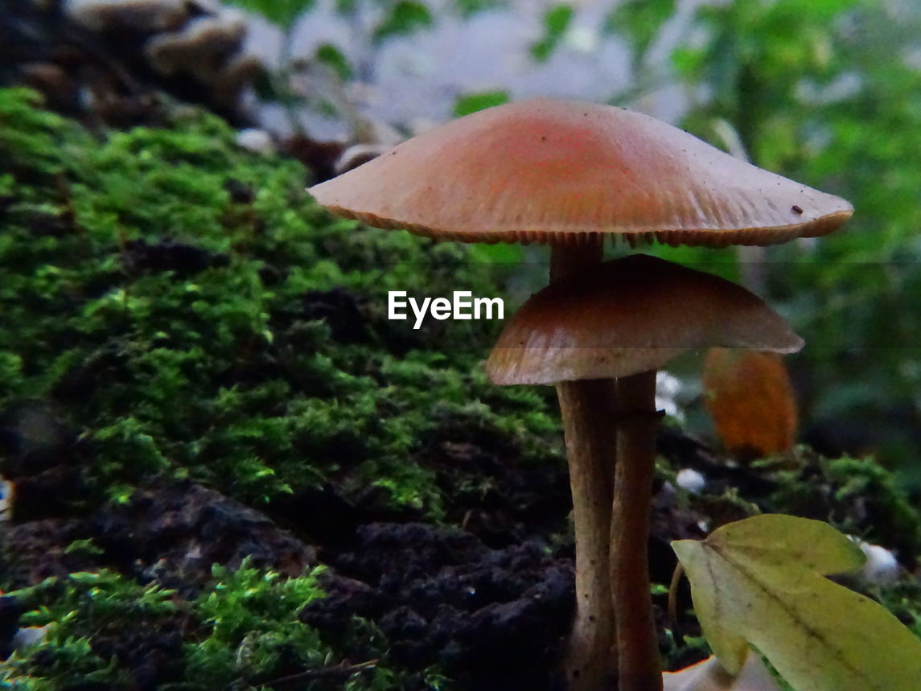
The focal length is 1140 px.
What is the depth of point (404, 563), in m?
0.099
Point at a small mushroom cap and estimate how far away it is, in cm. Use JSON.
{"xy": [577, 182], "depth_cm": 8.3}
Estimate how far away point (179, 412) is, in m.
0.108
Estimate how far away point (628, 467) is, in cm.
8.9
